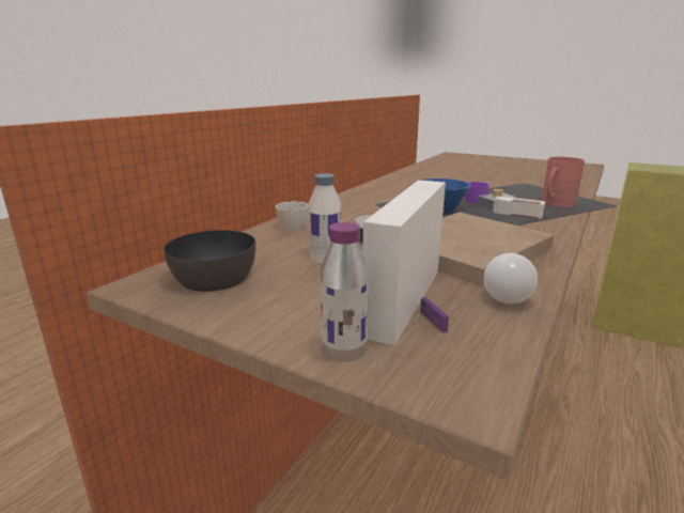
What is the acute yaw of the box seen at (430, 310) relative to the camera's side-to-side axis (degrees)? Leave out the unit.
70
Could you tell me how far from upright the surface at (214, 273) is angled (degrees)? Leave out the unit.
12
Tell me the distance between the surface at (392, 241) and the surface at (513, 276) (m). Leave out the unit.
0.19
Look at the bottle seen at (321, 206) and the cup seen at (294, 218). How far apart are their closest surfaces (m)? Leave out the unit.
0.12
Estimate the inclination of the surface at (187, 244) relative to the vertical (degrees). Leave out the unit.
8
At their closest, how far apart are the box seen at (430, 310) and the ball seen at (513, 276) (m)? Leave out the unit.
0.09
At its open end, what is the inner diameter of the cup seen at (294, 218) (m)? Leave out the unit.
0.06
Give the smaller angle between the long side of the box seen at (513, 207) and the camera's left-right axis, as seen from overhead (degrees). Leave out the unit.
28
